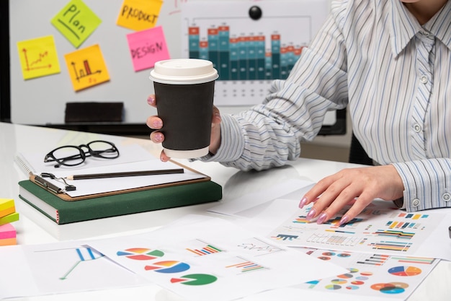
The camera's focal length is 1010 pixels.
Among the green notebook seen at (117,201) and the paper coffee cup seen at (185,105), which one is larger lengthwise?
green notebook
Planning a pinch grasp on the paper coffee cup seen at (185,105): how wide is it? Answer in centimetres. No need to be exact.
7
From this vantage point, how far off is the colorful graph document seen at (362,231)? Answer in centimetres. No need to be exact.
120
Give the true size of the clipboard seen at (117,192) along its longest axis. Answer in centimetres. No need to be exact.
23
